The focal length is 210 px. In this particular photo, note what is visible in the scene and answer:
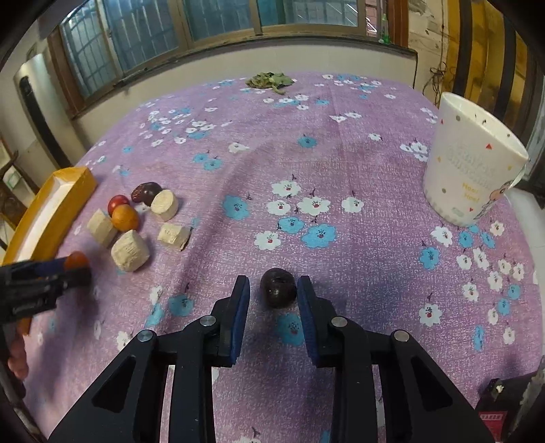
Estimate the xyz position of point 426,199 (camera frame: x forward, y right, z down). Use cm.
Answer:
(16.5, 15.4, -2.7)

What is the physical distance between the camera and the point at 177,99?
0.456 meters

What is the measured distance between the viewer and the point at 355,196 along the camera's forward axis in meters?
0.178

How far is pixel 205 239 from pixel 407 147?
10.34 inches

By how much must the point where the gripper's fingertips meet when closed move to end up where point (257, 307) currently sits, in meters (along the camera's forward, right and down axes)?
(0.003, -0.010, 0.017)

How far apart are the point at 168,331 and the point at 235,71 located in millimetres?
1274

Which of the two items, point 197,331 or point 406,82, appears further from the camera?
point 406,82

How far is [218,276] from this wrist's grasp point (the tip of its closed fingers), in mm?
45

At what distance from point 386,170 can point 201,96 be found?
0.474m

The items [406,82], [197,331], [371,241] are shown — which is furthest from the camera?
[406,82]

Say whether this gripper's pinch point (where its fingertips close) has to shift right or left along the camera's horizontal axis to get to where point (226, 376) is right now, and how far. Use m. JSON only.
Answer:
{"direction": "left", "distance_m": 0.029}

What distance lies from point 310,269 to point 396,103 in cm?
38.8

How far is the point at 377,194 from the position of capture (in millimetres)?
176

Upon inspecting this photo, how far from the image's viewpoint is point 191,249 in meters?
0.163

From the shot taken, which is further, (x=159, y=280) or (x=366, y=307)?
(x=159, y=280)

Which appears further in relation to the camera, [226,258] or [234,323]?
[226,258]

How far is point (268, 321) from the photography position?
126 millimetres

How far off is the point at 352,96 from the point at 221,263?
387 millimetres

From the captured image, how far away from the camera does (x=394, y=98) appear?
321 millimetres

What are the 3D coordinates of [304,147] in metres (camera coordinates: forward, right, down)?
(0.231, 0.039, -0.094)

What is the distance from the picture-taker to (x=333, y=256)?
0.147 m

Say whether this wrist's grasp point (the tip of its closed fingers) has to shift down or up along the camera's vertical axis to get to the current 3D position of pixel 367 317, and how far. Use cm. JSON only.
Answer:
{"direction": "down", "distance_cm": 2.2}

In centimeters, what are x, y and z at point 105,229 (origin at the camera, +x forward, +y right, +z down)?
(16.8, -17.2, 0.2)

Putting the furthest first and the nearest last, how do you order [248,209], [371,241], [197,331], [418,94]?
[418,94] → [248,209] → [371,241] → [197,331]

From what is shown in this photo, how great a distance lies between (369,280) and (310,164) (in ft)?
0.437

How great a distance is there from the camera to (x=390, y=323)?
0.364 feet

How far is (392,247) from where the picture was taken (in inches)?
5.63
